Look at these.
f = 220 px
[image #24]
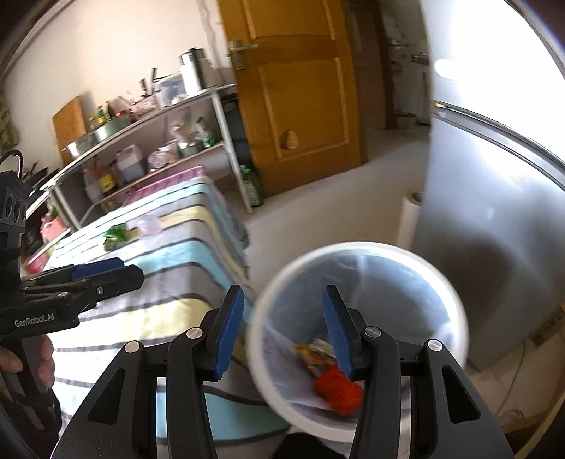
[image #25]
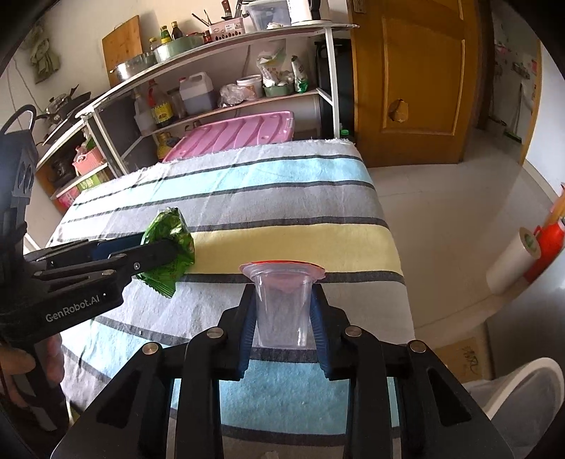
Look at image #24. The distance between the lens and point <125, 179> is 42.7 inches.
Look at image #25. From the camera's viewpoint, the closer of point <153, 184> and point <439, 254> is point <153, 184>.
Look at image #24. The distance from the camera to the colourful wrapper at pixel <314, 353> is 11.8 inches.
